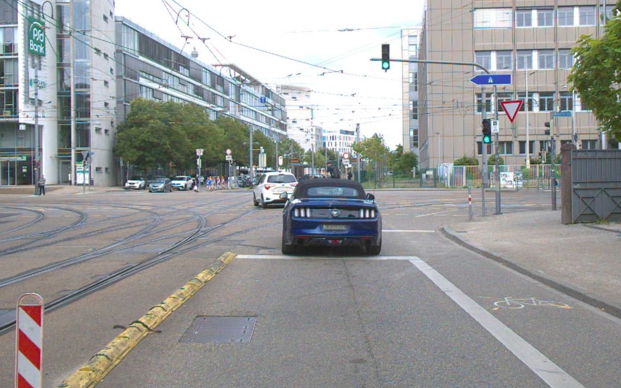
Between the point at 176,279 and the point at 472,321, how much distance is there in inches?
184

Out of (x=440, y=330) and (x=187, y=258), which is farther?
(x=187, y=258)

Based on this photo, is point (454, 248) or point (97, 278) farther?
point (454, 248)

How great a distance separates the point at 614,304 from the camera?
7939 mm

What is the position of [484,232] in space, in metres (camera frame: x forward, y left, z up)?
(16.84, -4.18, -0.90)

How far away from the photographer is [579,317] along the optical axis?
7.50 metres

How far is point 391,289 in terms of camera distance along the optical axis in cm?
957

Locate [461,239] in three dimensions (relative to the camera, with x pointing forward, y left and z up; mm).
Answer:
(16132, -3459, -1001)

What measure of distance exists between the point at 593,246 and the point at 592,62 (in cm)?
931

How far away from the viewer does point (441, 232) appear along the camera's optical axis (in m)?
18.4

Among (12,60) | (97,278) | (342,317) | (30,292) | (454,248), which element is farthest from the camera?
(12,60)

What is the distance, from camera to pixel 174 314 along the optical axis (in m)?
7.85

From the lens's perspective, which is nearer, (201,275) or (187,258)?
(201,275)

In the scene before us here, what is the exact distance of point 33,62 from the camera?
78.3 meters

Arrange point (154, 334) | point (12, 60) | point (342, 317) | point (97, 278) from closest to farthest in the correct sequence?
point (154, 334), point (342, 317), point (97, 278), point (12, 60)

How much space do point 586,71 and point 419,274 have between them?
1380 centimetres

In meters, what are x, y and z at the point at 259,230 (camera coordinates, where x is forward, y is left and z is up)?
(18.79, 1.32, -0.92)

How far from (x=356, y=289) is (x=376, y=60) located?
15.3m

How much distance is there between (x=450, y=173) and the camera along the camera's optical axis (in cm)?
6622

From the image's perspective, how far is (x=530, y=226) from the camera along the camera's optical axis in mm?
17543

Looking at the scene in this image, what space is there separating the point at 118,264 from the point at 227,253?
184 cm

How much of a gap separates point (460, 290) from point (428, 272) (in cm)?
164

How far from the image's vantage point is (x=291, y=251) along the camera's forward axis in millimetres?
13165
